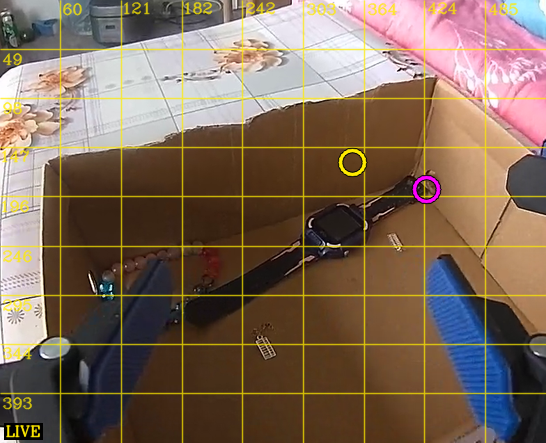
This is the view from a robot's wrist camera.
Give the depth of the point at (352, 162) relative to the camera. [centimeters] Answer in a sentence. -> Along the camera's viewing axis, the point at (352, 162) is 34.1 centimeters out.
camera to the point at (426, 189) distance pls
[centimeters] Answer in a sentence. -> Relative to the camera, the point at (426, 189) sits at a depth of 37.5 centimeters.
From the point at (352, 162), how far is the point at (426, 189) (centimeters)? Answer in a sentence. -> Measured in 3D, the distance from the point at (352, 162) to the point at (426, 189) is 8.7 centimeters.
